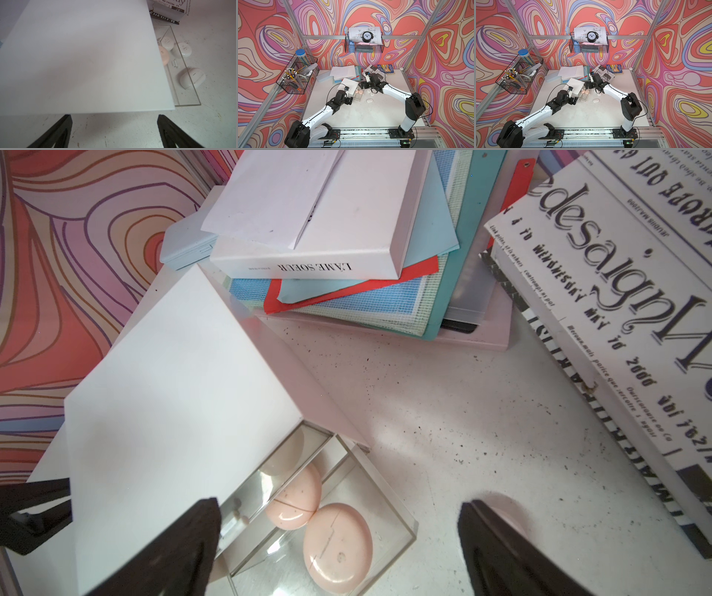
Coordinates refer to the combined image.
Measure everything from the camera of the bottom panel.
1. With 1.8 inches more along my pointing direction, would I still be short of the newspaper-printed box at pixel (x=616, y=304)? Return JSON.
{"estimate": true}
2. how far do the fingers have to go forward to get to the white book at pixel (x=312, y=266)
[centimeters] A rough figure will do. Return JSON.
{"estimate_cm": 24}
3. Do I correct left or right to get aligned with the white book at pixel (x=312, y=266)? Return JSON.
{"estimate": "left"}
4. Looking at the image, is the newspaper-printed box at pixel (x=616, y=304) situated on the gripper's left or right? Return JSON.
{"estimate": "right"}
